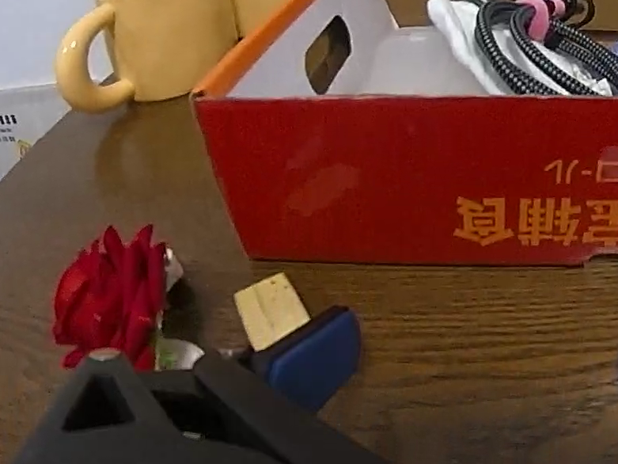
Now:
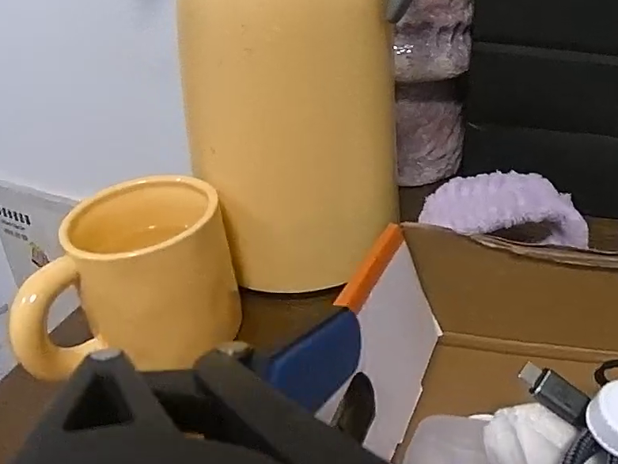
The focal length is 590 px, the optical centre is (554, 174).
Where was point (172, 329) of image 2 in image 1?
[188, 48]
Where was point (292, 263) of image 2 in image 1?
[277, 5]
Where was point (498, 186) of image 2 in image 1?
out of view
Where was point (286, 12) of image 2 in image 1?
out of view
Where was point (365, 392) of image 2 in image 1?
[342, 32]
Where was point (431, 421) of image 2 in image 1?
[391, 37]
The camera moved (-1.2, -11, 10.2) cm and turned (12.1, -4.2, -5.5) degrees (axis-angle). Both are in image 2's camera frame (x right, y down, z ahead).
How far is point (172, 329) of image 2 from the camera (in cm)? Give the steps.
Same point in image 1: (188, 48)
Lens distortion: too large to triangulate
Depth ≈ 24.4 cm
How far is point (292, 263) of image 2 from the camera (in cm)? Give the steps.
Same point in image 1: (277, 5)
Lens distortion: too large to triangulate
Depth ≈ 32.2 cm
